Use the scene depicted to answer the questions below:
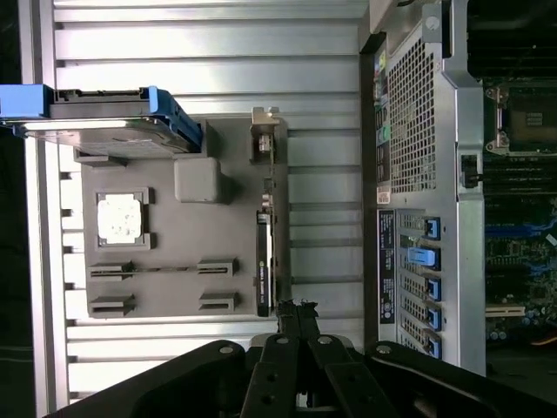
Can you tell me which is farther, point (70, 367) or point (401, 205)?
point (70, 367)

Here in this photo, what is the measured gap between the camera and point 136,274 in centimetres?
36.4

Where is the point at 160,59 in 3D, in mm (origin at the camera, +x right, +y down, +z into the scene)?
(-126, -166, 367)

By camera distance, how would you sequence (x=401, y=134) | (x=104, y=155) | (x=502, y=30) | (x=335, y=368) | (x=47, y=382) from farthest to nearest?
(x=47, y=382)
(x=502, y=30)
(x=104, y=155)
(x=401, y=134)
(x=335, y=368)

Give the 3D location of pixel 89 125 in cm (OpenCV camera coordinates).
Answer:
(-12.1, -5.6, 21.8)

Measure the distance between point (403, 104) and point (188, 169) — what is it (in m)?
0.183

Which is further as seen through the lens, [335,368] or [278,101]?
[278,101]

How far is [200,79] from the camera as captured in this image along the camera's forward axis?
0.367m

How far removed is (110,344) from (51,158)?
0.699ft

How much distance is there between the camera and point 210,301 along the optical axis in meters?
0.345

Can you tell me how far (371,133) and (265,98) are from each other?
0.119 metres

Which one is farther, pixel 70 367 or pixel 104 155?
pixel 70 367

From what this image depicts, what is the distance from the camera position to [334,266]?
375 millimetres

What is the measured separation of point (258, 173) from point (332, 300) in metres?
0.159

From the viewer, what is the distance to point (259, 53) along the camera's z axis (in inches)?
14.43

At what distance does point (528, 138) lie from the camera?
1.159 feet

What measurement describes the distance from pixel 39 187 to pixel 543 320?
55.7 cm

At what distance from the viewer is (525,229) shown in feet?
1.162

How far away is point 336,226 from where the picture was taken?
374 millimetres

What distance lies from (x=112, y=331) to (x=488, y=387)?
38.6 cm

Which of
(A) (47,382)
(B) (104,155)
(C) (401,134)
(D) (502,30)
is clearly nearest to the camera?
(C) (401,134)

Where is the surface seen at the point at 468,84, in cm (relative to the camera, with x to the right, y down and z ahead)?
(11.5, -7.7, 20.4)

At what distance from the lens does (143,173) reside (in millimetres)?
363
